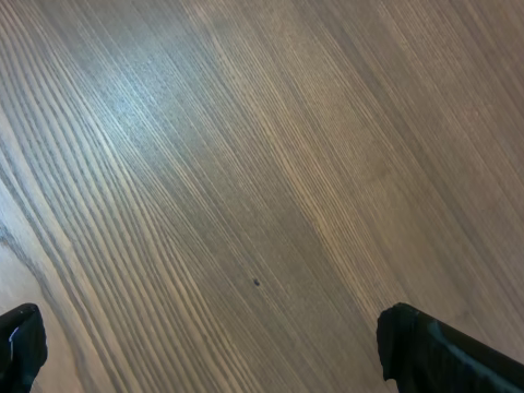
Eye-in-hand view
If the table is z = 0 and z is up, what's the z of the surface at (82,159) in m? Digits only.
0.000
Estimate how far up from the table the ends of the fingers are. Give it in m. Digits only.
0.221
